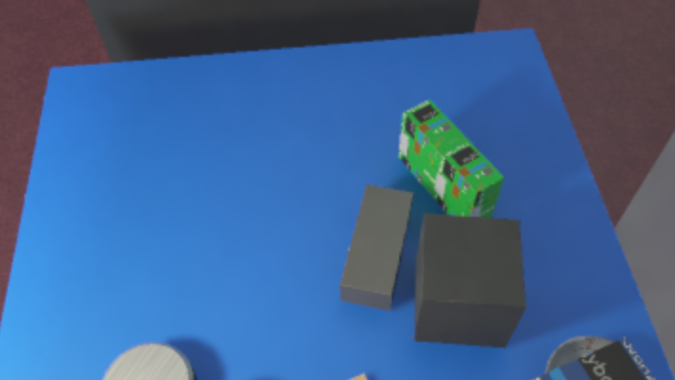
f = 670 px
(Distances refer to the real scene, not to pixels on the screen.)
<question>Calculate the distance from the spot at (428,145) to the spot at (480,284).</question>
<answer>approximately 7.1 inches</answer>
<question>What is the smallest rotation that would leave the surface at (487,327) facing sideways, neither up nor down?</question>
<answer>approximately 0 degrees</answer>
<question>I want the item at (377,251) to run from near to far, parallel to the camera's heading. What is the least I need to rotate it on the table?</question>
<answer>approximately 15 degrees</answer>
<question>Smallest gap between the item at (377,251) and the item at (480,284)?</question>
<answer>approximately 0.6 inches</answer>
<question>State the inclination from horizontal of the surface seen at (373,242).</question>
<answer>approximately 0 degrees</answer>
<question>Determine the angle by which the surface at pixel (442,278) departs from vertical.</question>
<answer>approximately 90 degrees</answer>
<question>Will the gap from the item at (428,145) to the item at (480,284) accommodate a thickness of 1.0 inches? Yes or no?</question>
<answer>yes</answer>
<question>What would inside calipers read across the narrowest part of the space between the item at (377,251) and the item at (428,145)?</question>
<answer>approximately 1.3 inches</answer>
